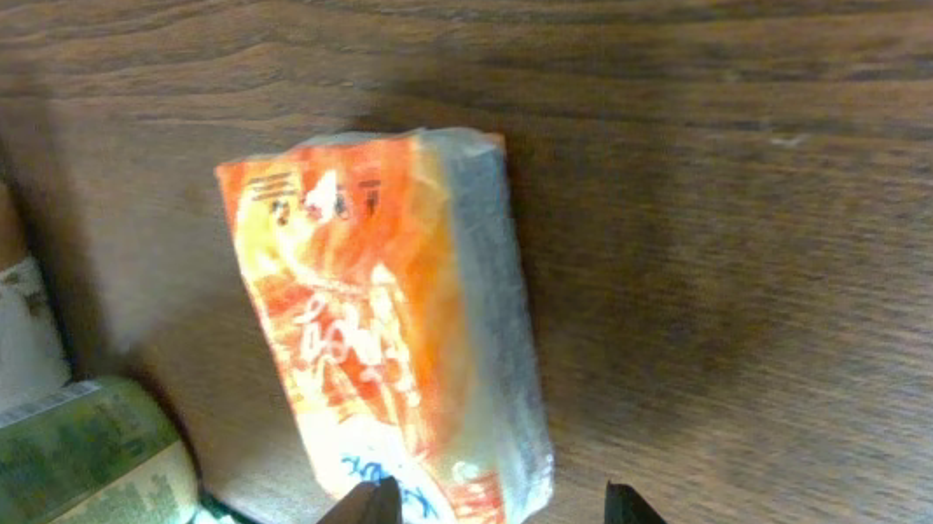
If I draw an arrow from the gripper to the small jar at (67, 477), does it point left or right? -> left
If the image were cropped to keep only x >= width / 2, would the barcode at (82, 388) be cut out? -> yes
